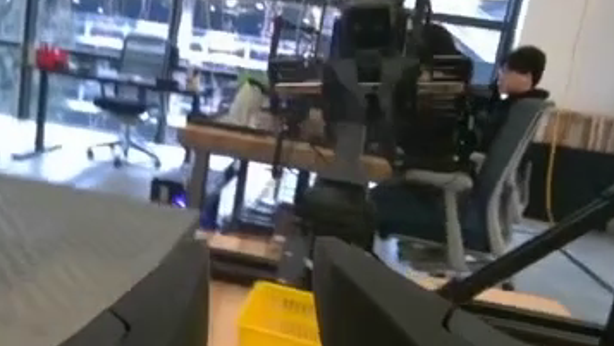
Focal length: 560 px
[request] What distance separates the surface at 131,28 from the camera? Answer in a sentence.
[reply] In this image, the depth of the surface at 131,28 is roughly 437 cm.
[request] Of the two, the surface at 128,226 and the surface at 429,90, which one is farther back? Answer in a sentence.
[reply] From the camera's viewpoint, the farther of the surface at 128,226 and the surface at 429,90 is the surface at 429,90.
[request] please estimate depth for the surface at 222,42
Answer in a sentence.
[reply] Along the camera's viewing axis, the surface at 222,42 is 438 cm out.
